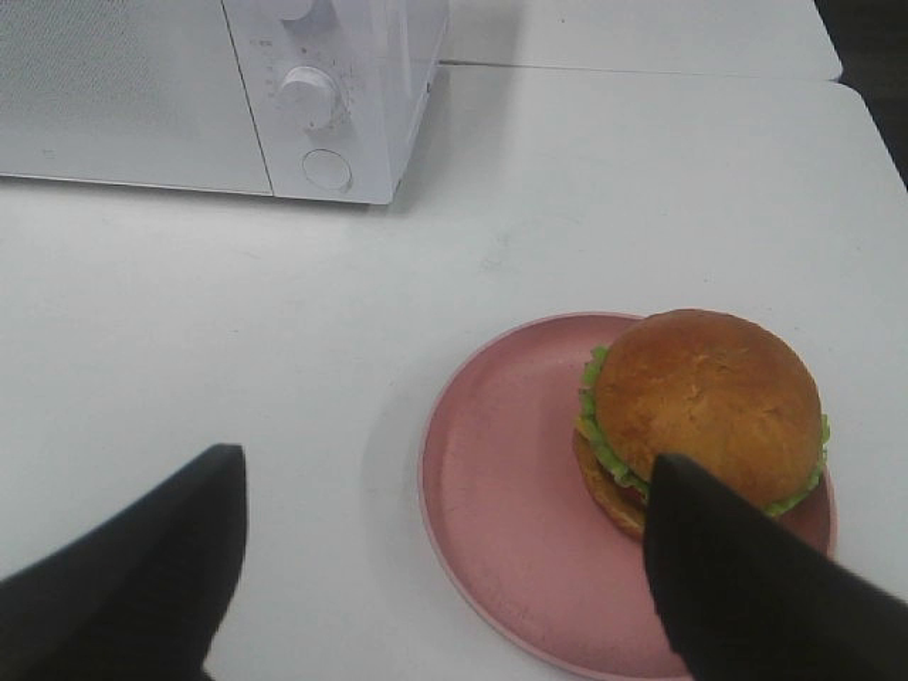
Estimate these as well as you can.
What does the round button at [327, 169] measure across? Answer: 3 cm.
